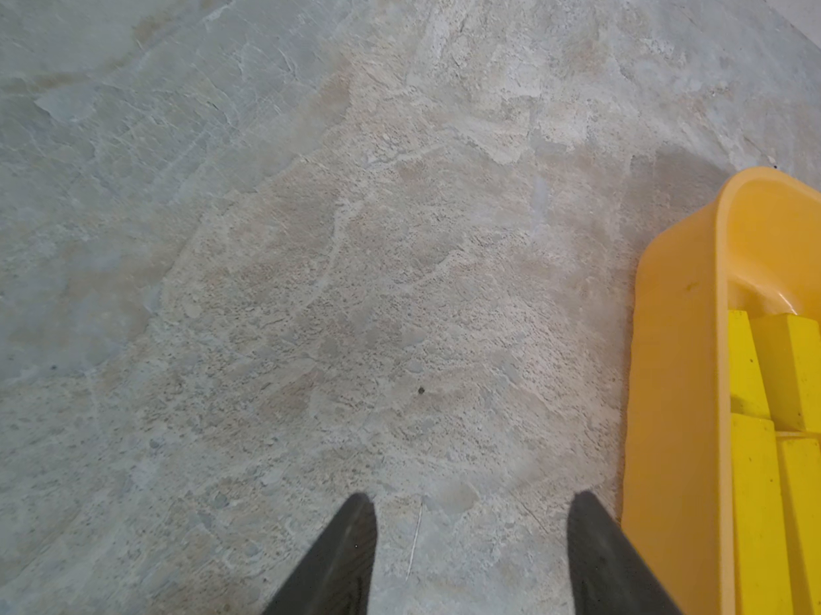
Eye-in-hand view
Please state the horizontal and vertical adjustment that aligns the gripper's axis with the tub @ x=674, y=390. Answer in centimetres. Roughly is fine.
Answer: right by 8 centimetres, then down by 4 centimetres
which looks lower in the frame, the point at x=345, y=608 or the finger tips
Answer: the point at x=345, y=608
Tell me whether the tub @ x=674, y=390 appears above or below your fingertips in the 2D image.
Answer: above
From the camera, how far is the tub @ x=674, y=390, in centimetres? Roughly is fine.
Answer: approx. 19 centimetres
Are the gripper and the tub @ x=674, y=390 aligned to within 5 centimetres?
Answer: no
